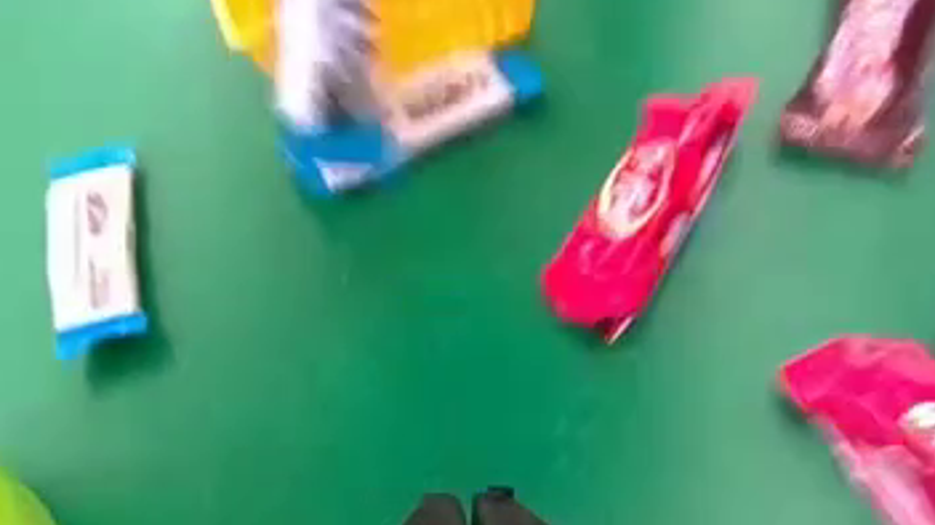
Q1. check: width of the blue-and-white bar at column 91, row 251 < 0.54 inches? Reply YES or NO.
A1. NO

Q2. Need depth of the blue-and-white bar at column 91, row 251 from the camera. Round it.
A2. 0.31 metres

